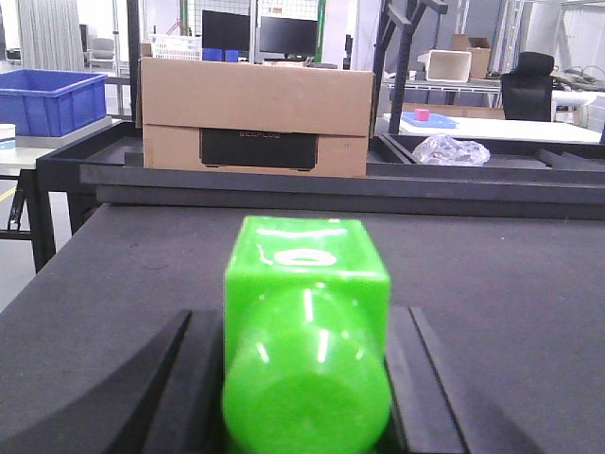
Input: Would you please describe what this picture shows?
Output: A gripper's dark fingers hold a glossy green object over a dark tabletop, with a cardboard box, a blue bin and other workspace items in the background.
Input: When you look at this picture and think about how far things are from the camera, which would you say is nearer, the belt at pixel x=511, y=284 or the blue bin at pixel x=52, y=98? Answer in JSON.
Output: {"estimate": "belt"}
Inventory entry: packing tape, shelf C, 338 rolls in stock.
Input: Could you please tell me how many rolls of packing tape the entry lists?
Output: 338 rolls
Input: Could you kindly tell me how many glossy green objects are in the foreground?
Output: There is one glossy green object in the foreground.
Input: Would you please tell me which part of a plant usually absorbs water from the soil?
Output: The roots
Input: Checking: how far is point x=346, y=409 from my camera right now (centimeters)? Answer in JSON.
Output: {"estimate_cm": 7.9}
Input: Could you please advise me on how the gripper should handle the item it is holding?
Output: Keep a steady, gentle grip on both sides so that the item doesn't slip or get squeezed too hard.
